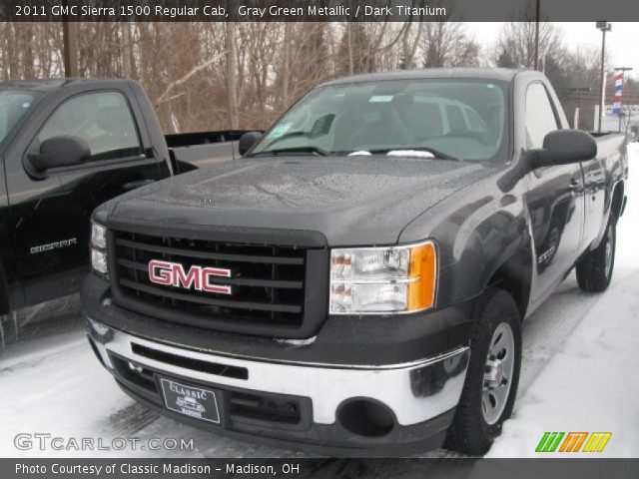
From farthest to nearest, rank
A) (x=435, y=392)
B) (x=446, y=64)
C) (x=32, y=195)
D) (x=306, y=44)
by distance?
(x=446, y=64) → (x=306, y=44) → (x=32, y=195) → (x=435, y=392)

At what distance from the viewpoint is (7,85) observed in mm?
4926

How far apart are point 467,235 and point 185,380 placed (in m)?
1.26

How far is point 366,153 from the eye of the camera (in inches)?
142

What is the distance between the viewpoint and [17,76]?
669 inches

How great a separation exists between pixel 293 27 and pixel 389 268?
2286 cm

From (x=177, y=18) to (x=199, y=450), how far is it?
58.3 feet

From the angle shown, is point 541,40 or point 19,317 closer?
point 19,317

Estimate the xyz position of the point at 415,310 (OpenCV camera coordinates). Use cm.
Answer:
(35, 26, 236)

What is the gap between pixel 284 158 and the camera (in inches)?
148

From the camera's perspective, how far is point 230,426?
2.55 meters

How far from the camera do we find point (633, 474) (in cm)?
282

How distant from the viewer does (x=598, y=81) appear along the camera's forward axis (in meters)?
78.1

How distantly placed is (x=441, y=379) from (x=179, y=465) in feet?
4.35

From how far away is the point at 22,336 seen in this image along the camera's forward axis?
4734mm

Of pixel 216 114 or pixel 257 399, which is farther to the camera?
pixel 216 114

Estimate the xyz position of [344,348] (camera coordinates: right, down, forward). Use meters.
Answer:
(0.09, 0.38, 2.29)

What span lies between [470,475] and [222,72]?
2155cm

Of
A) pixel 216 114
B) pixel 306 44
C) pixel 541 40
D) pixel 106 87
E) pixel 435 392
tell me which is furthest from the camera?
pixel 541 40

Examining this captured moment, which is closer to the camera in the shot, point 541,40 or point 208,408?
point 208,408

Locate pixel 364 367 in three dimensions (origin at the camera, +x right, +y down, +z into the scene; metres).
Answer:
(0.16, 0.45, 2.29)

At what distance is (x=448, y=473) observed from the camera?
2.85 metres

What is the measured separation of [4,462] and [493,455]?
2223 millimetres
